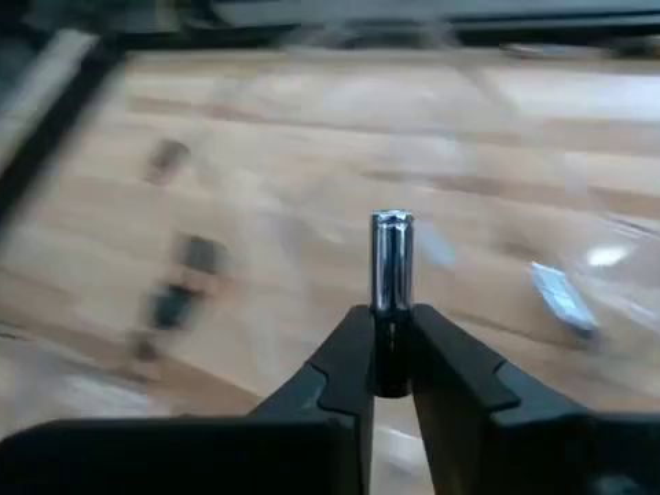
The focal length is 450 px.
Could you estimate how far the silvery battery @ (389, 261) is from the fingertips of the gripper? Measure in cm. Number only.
1.8
